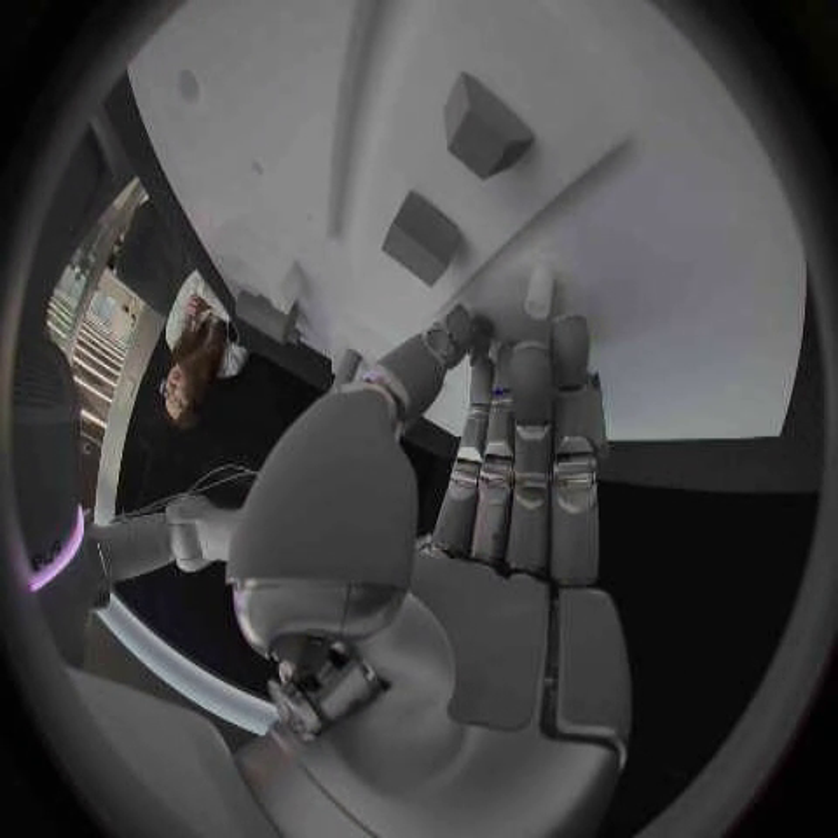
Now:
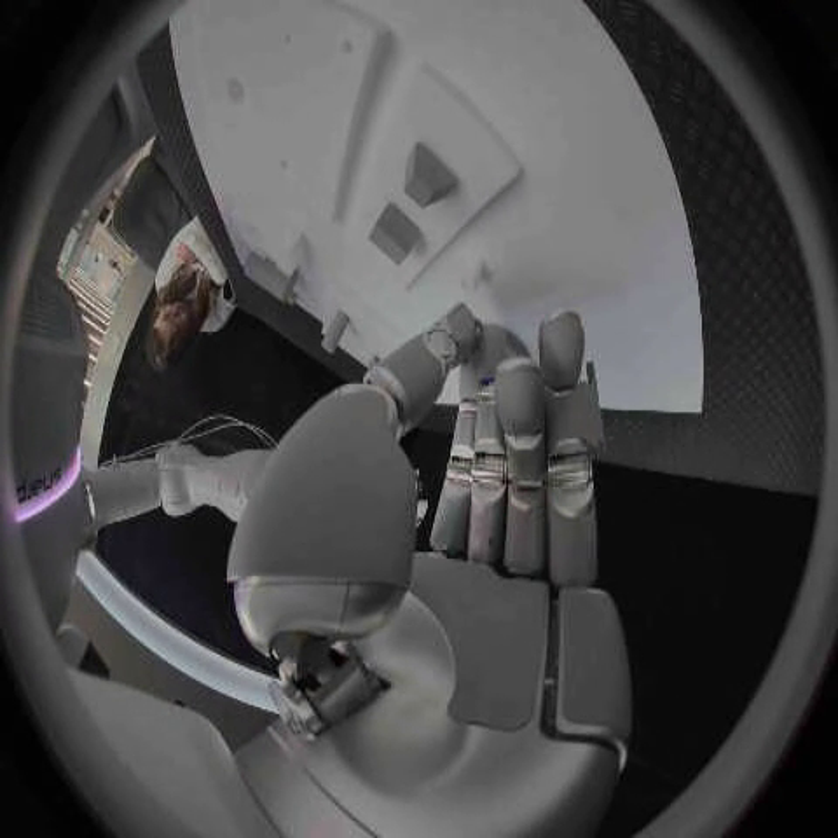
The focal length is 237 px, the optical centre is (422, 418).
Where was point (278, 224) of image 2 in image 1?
[265, 252]
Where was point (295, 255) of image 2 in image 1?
[290, 287]
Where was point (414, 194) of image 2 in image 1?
[467, 156]
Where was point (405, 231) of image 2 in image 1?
[439, 232]
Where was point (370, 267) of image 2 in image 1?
[386, 293]
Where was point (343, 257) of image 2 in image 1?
[348, 283]
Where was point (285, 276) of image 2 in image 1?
[282, 313]
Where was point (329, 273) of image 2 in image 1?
[333, 305]
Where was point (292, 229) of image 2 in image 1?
[283, 256]
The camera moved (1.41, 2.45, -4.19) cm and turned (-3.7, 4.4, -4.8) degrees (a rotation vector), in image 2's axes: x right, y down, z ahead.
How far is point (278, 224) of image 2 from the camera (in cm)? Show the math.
Same point in image 1: (265, 252)
Lens distortion: too large to triangulate
Estimated depth ≈ 15.2 cm
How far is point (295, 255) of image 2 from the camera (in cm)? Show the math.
Same point in image 1: (290, 287)
Lens distortion: too large to triangulate
Estimated depth ≈ 17.9 cm
